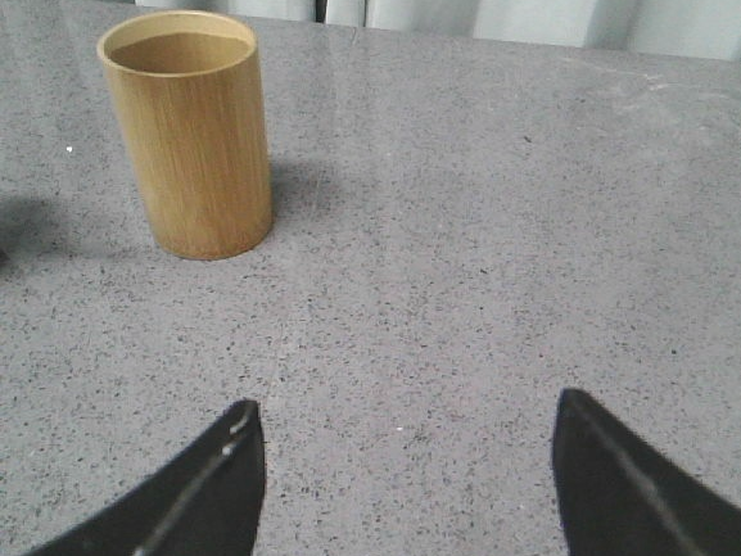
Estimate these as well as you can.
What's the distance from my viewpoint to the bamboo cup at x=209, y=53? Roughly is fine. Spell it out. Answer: Fifteen inches
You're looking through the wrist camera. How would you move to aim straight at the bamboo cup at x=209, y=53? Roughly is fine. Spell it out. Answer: Left by five inches, up by two inches
